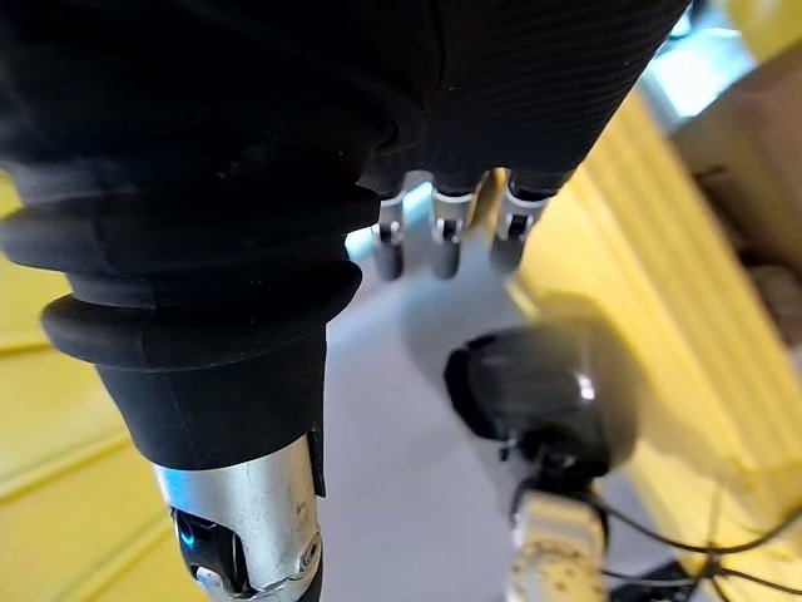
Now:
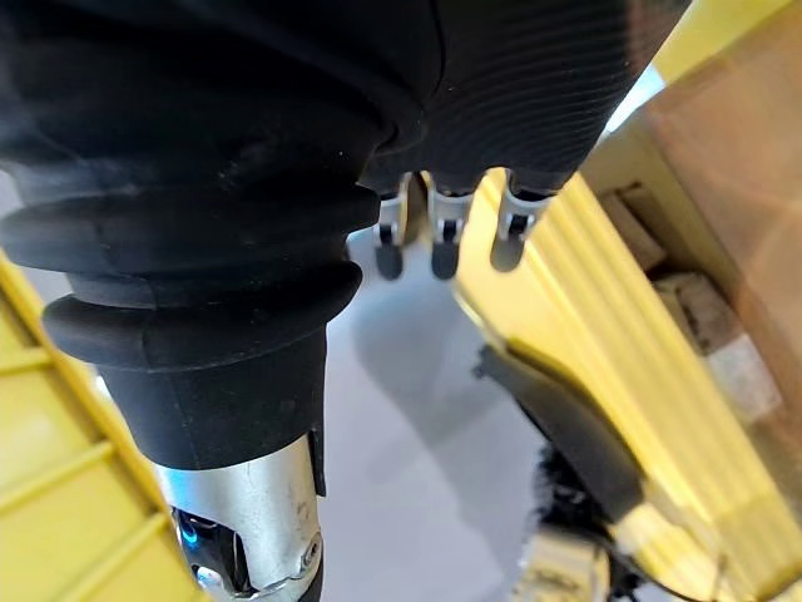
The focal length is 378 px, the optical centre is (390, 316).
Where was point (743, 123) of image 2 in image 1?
out of view
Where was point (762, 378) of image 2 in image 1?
out of view
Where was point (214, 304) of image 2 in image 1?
on the gripper
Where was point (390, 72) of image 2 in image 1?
on the gripper
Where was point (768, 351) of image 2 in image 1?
out of view
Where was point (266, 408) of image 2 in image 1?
on the gripper
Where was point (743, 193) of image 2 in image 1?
out of view
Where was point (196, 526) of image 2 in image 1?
on the gripper
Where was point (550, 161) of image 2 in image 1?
on the gripper
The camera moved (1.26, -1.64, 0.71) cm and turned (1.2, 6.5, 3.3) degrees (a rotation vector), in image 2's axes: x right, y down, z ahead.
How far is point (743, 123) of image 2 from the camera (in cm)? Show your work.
Same point in image 1: out of view, so can't triangulate
Depth ≈ 41.0 cm
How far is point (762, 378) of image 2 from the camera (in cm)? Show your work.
Same point in image 1: out of view, so can't triangulate
Depth ≈ 43.2 cm
